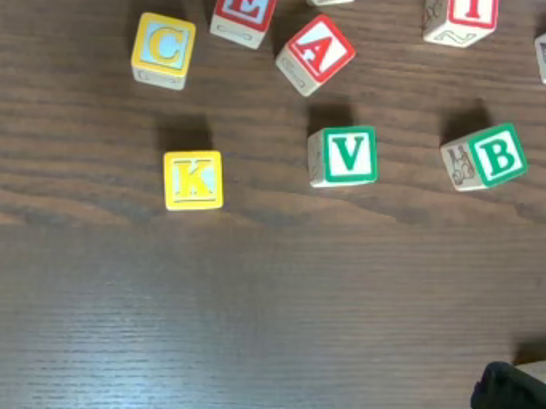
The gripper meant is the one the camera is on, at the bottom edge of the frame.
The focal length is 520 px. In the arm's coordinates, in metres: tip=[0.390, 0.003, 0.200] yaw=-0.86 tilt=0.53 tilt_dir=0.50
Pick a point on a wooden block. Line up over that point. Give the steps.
Wooden block: at (165, 39)
Going straight down, the gripper lands at: (175, 287)
Error right in the image ≈ -0.009 m
Error up in the image ≈ 0.134 m
Image right, in the arm's axes = (cos(yaw), sin(yaw)) = (cos(-0.86), sin(-0.86)) = (0.652, -0.758)
Image up, in the arm's axes = (-sin(yaw), cos(yaw)) = (0.758, 0.652)
Move = error right * image right + error up * image up = -0.009 * (0.652, -0.758) + 0.134 * (0.758, 0.652) = (0.096, 0.094) m
Target = tip + move = (0.390, 0.003) + (0.096, 0.094) = (0.486, 0.097) m
Length of the move = sqrt(0.096^2 + 0.094^2) = 0.134 m
Already lined up (within 0.02 m)? 0.134 >= 0.02, so no
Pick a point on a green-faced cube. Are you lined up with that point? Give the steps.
Green-faced cube: at (342, 146)
Going straight down, the gripper lands at: (175, 287)
Error right in the image ≈ 0.088 m
Error up in the image ≈ 0.080 m
Image right, in the arm's axes = (cos(yaw), sin(yaw)) = (cos(-0.86), sin(-0.86)) = (0.652, -0.758)
Image up, in the arm's axes = (-sin(yaw), cos(yaw)) = (0.758, 0.652)
Move = error right * image right + error up * image up = 0.088 * (0.652, -0.758) + 0.080 * (0.758, 0.652) = (0.118, -0.015) m
Target = tip + move = (0.390, 0.003) + (0.118, -0.015) = (0.508, -0.012) m
Length of the move = sqrt(0.118^2 + (-0.015)^2) = 0.119 m
Lined up (within 0.02 m)? 0.119 >= 0.02, so no
